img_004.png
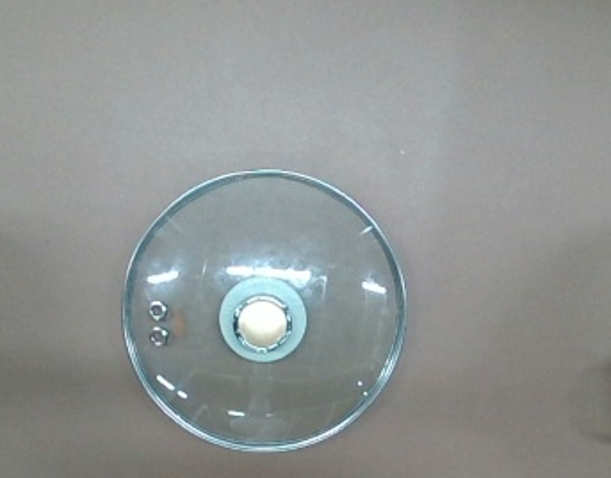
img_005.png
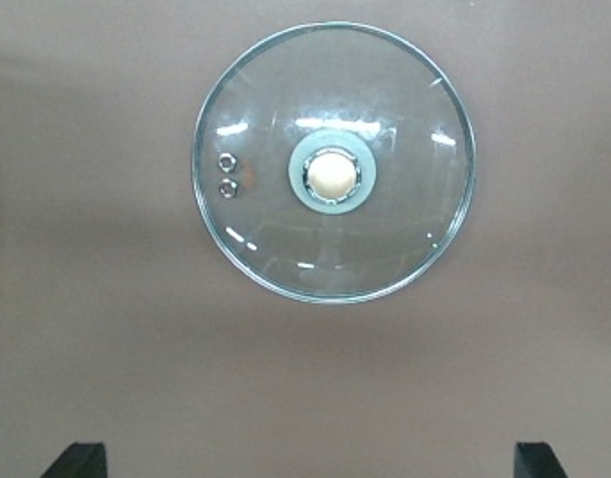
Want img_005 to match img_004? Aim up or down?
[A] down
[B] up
[B] up

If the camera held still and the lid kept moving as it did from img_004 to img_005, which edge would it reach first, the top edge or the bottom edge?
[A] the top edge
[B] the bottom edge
[A] the top edge

